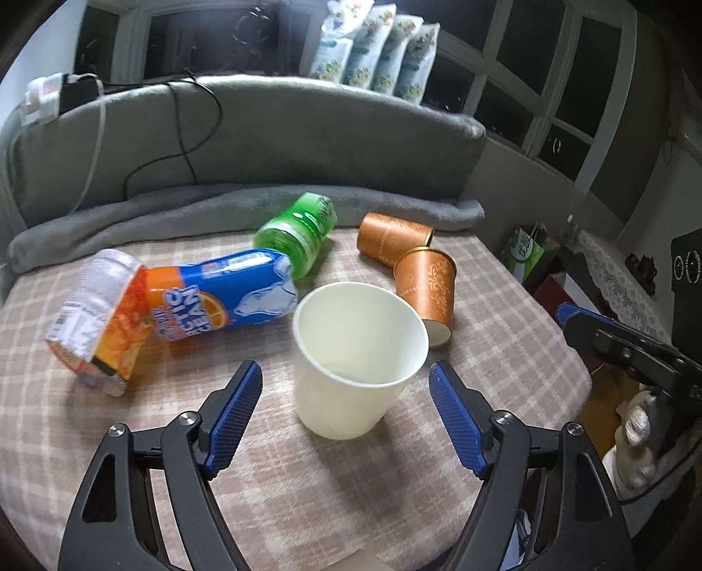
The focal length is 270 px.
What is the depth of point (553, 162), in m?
1.442
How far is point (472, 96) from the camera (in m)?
1.026
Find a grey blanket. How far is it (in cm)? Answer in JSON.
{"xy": [208, 209], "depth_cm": 29.0}
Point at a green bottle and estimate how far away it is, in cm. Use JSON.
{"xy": [296, 233], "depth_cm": 24.6}
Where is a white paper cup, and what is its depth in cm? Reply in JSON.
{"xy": [362, 341], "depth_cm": 17.2}
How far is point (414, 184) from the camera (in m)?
0.436
